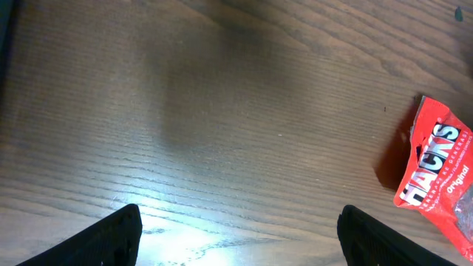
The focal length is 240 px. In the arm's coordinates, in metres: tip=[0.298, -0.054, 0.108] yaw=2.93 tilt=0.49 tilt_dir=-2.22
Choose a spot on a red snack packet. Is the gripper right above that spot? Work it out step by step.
Red snack packet: pixel (436, 188)
Where the gripper would land: (206, 169)
Error right in the image ≈ 0.209 m
Error up in the image ≈ -0.017 m
Image right, in the arm's axes = (cos(yaw), sin(yaw)) = (cos(2.93), sin(2.93)) = (-0.978, 0.210)
Image up, in the arm's axes = (-sin(yaw), cos(yaw)) = (-0.210, -0.978)
Move = error right × image right + error up × image up = 0.209 × (-0.978, 0.210) + (-0.017) × (-0.210, -0.978) = (-0.201, 0.061) m
New position = tip + move = (0.298, -0.054) + (-0.201, 0.061) = (0.097, 0.007) m
Length of the move = √((-0.201)² + 0.061²) = 0.210 m
Lined up (within 0.02 m)? 0.210 ≥ 0.02, so no
